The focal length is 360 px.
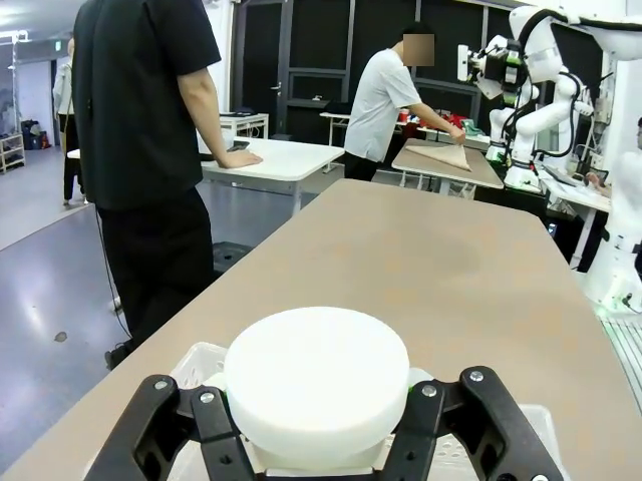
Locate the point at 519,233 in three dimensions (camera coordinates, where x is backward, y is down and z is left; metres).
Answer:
(-0.766, -0.030, -0.468)

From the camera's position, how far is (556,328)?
1.433 ft

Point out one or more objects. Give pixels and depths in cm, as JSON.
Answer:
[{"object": "cap", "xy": [316, 385], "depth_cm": 8.9}]

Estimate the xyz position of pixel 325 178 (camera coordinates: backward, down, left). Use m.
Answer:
(-4.377, -0.827, -0.067)

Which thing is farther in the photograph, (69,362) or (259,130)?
(259,130)

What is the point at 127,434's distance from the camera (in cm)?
7.7

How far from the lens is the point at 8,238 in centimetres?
241.4

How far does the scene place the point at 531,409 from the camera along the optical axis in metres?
0.22

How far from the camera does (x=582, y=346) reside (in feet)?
1.31

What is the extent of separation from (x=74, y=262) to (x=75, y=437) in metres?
2.52

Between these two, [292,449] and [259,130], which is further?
[259,130]

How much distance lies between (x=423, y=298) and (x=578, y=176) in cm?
253.8

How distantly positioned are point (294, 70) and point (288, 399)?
5541 mm

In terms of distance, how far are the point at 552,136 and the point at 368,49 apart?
118.27 inches

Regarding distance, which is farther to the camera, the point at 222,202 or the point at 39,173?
the point at 39,173

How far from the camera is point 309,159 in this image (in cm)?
132.0

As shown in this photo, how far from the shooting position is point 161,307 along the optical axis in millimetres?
1130

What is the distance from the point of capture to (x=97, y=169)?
0.89 metres
